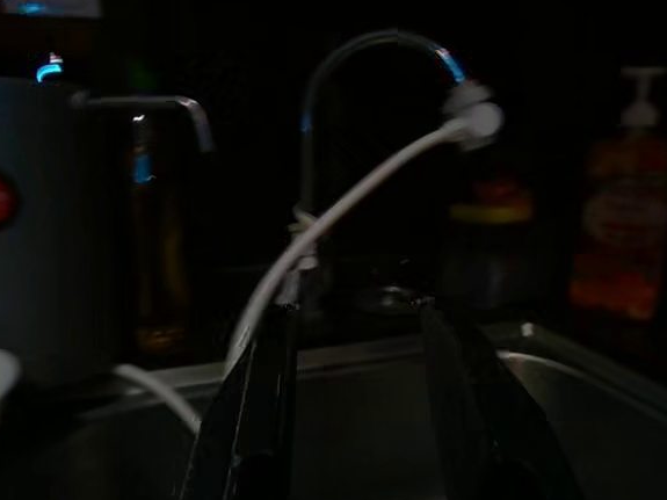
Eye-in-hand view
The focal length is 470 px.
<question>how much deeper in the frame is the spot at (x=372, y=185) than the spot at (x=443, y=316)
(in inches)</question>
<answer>12.0 inches</answer>
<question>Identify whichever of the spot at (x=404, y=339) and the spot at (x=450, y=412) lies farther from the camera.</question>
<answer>The spot at (x=404, y=339)</answer>
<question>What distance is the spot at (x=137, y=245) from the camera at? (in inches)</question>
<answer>16.9 inches</answer>
